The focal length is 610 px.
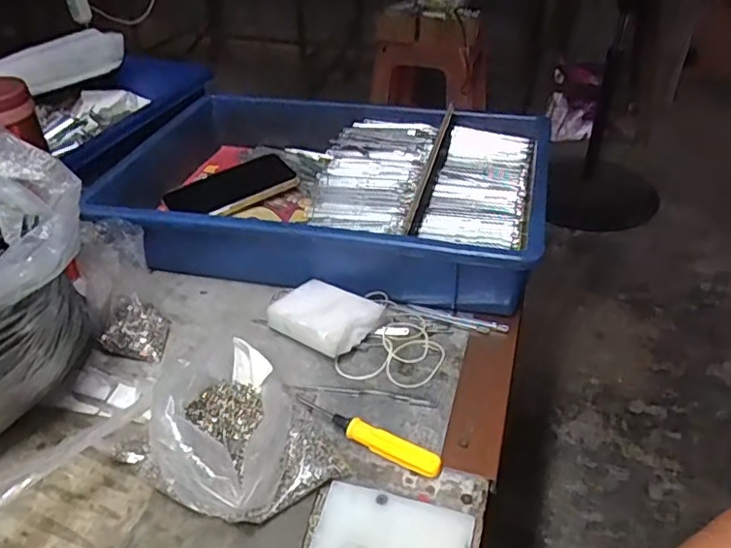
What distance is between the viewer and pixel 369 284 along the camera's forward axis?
539 millimetres

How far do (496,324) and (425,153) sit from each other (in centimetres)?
23.1

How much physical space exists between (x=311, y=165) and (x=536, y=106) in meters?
1.525

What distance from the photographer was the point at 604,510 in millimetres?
1040

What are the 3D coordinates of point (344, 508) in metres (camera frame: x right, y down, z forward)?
(-0.013, 0.146, 0.378)

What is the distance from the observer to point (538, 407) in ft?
3.937

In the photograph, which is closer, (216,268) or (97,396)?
(97,396)

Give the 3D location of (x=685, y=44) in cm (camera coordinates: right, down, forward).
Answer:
(95.6, -68.7, 181.2)

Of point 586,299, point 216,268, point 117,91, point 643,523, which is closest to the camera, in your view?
point 216,268

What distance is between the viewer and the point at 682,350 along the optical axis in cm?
129.6

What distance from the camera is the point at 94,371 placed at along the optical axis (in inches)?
19.21

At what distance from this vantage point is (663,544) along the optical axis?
98.7cm

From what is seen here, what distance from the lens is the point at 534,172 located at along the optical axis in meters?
0.636

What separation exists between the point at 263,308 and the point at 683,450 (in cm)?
92.1

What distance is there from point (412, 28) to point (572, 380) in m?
0.912

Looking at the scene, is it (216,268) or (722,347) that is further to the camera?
(722,347)

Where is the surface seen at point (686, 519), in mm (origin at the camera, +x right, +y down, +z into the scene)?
(536, 410, 1014)

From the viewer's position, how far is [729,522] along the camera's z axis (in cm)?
31.1

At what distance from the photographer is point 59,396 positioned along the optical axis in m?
0.466

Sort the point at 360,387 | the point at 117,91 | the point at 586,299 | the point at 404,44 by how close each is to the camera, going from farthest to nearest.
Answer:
the point at 404,44 > the point at 586,299 > the point at 117,91 > the point at 360,387

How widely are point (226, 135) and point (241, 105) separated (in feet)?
0.144

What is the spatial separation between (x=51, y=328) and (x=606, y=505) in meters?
0.972

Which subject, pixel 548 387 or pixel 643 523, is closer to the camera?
pixel 643 523
